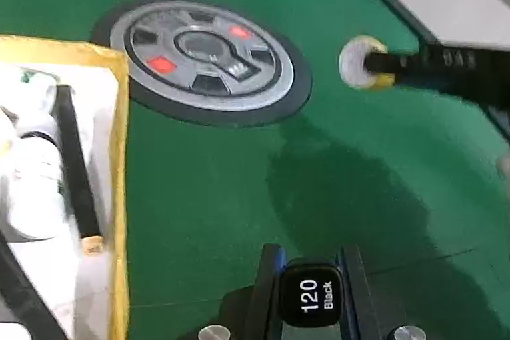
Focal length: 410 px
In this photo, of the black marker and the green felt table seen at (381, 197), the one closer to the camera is the black marker.
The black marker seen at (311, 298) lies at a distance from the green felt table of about 25 centimeters.
